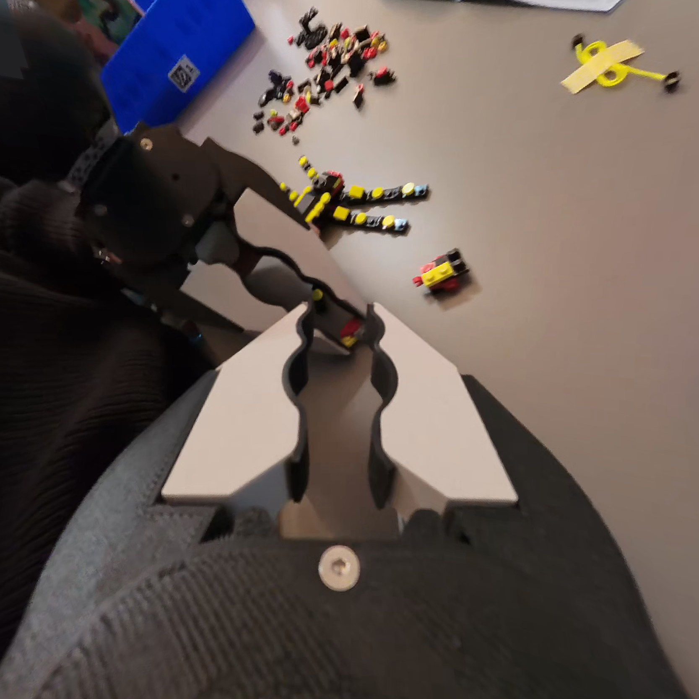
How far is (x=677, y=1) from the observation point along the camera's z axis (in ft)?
0.586

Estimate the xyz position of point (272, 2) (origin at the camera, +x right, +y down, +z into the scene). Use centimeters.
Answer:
(-11.7, -53.3, 49.0)

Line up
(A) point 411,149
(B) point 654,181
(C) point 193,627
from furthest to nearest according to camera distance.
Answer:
(A) point 411,149
(B) point 654,181
(C) point 193,627

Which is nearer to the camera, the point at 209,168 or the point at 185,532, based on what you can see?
the point at 185,532

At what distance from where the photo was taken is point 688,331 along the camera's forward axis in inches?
5.37

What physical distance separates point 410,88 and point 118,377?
12.34 inches

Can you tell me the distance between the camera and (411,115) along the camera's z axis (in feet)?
0.840

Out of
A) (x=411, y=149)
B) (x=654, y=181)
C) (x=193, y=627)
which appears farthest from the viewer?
(x=411, y=149)

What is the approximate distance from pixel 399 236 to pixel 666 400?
0.159 meters

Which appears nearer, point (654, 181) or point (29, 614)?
point (29, 614)

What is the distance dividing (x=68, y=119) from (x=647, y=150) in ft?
0.802

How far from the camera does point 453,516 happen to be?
6.5 centimetres

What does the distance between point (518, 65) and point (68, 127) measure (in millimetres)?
263

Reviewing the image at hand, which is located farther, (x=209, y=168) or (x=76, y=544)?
(x=209, y=168)

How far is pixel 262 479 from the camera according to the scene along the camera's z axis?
0.220ft

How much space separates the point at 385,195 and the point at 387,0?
26.3 cm

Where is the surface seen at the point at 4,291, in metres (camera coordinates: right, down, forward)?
(-0.222, -0.038, 0.211)

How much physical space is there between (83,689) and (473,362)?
0.167m

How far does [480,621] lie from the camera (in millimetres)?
47

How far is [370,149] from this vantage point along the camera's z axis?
10.57 inches

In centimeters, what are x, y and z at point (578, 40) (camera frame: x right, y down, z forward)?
(13.8, -18.7, 19.7)

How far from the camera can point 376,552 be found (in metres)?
0.053

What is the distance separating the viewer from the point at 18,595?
6.18 inches
